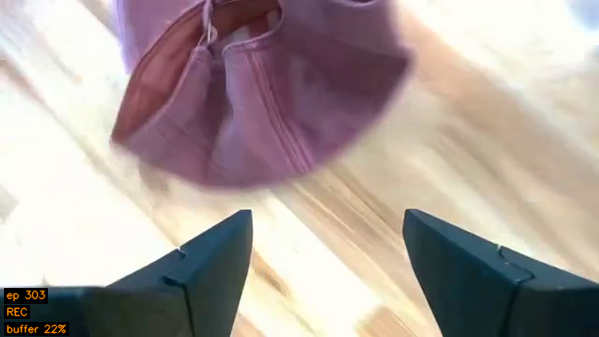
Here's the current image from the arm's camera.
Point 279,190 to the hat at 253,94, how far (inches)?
roughly 3.0in
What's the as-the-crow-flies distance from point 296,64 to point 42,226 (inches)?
roughly 11.3in
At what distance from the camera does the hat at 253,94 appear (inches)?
roughly 8.7in
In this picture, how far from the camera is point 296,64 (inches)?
roughly 9.0in
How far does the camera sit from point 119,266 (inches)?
roughly 10.8in
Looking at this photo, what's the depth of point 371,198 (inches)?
roughly 8.9in
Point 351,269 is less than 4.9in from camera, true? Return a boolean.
false
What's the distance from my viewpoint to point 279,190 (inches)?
roughly 9.4in
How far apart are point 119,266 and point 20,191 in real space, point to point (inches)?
roughly 5.1in
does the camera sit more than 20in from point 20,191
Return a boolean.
false
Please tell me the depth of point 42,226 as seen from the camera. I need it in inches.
roughly 11.4in
